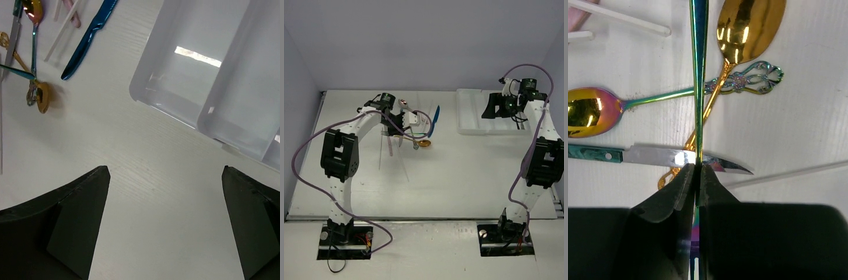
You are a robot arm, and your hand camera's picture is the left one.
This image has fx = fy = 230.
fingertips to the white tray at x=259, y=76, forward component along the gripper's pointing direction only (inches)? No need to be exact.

6 inches

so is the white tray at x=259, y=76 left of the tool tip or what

No

